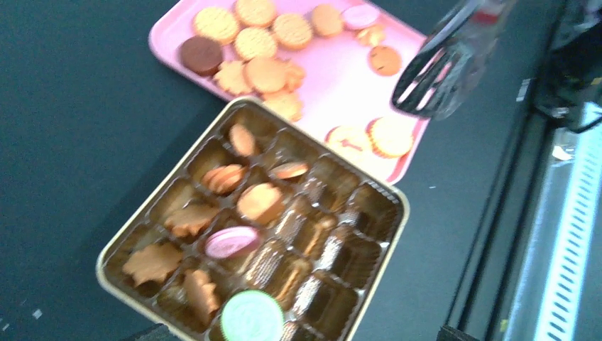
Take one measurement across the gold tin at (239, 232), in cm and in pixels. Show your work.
Physical span ≈ 17.9 cm
Endpoints: (161, 182), (364, 312)
Span in the image = √((364 - 161)² + (312 - 182)²) = 241 px
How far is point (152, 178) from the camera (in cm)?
28.4
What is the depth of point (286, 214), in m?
0.263
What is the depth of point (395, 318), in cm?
28.8
